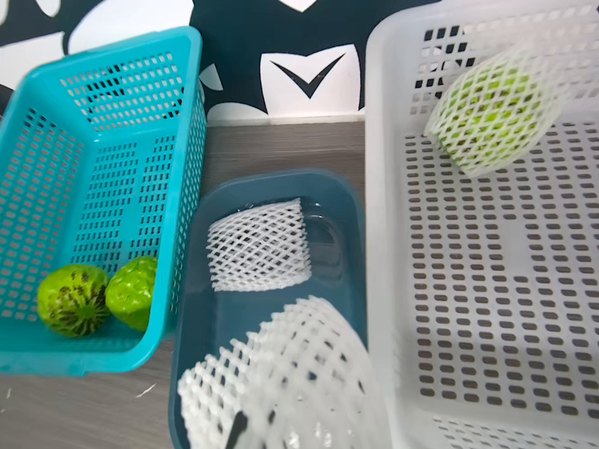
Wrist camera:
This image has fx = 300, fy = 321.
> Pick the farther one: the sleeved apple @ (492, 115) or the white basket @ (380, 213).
sleeved apple
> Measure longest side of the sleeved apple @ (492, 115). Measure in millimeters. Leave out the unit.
120
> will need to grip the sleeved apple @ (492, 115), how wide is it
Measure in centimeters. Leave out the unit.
8.1
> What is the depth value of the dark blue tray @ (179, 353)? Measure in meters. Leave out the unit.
0.251
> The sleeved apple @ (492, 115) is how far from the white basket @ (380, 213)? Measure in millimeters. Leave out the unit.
146
